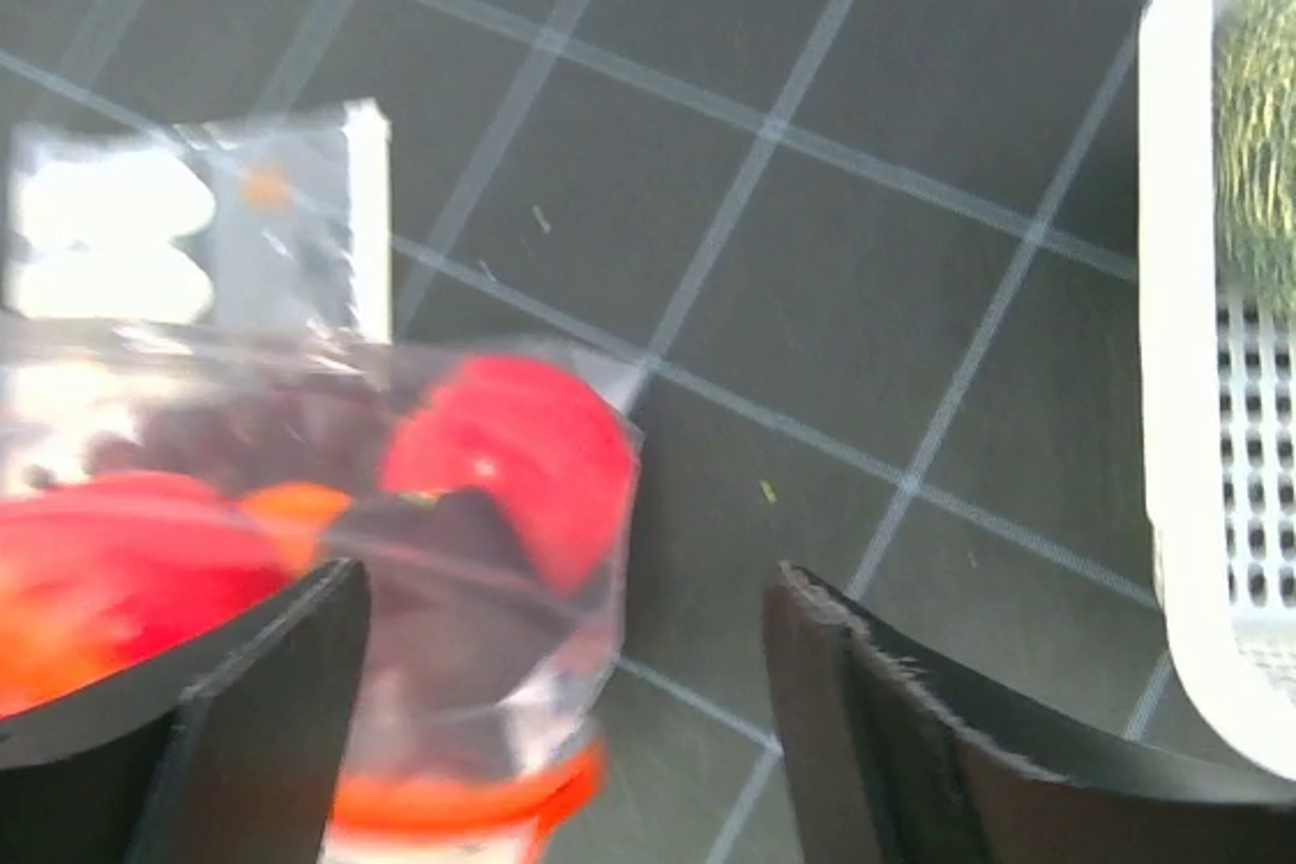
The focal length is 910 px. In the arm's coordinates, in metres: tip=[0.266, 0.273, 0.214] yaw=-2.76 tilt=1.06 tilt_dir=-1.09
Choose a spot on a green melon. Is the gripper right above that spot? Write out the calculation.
Green melon: pixel (1262, 35)
Where the gripper would land: (665, 614)
Error right in the picture ≈ 0.167 m
Error up in the picture ≈ 0.147 m
Picture right, in the arm's axes = (cos(yaw), sin(yaw)) = (cos(-2.76), sin(-2.76)) = (-0.928, -0.372)
Picture up, in the arm's axes = (-sin(yaw), cos(yaw)) = (0.372, -0.928)
Move = error right * picture right + error up * picture up = 0.167 * (-0.928, -0.372) + 0.147 * (0.372, -0.928) = (-0.100, -0.199) m
Goal = tip + move = (0.266, 0.273) + (-0.100, -0.199) = (0.166, 0.074) m
Length of the move = sqrt((-0.100)^2 + (-0.199)^2) = 0.223 m
Lined up (within 0.02 m)? 0.223 >= 0.02, so no
